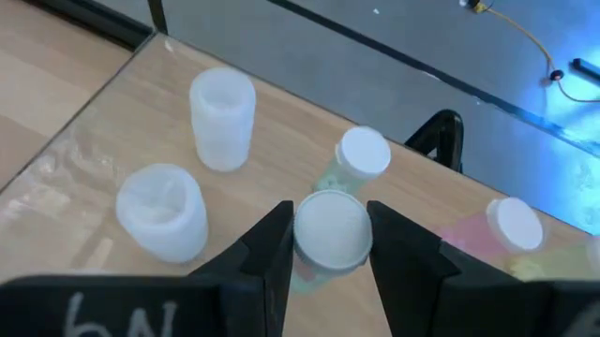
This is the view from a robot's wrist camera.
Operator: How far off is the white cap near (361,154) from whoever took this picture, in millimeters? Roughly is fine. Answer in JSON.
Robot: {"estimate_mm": 147}
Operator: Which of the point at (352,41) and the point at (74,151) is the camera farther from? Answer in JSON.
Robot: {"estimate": "point at (352,41)"}
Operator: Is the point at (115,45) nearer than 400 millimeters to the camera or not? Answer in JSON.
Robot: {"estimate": true}
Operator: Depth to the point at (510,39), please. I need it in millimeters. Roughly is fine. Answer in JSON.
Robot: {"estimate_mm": 1981}
